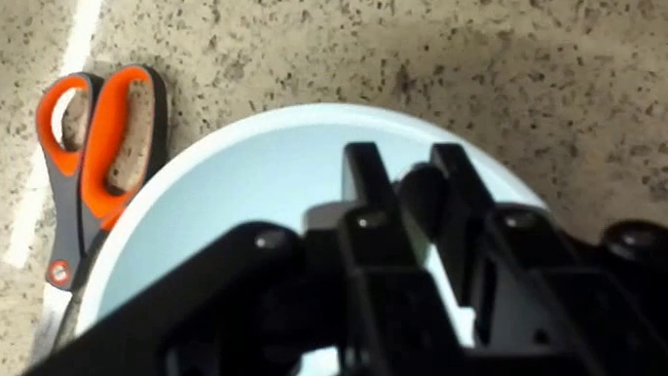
**Estimate depth: point (x=501, y=230).
[A] 68 millimetres
[B] 128 millimetres**
[B] 128 millimetres

**How far is point (x=18, y=169) from me, looking through this camera?
[A] 797 millimetres
[B] 1728 millimetres
[C] 368 millimetres**
[C] 368 millimetres

**how far apart point (x=271, y=22) and point (x=501, y=230)
[A] 227 millimetres
[B] 127 millimetres**
[A] 227 millimetres

**Find how much deeper point (x=271, y=22) is than point (x=444, y=252) in this image.
[A] 174 millimetres
[B] 87 millimetres
[C] 348 millimetres
[D] 43 millimetres**
[A] 174 millimetres

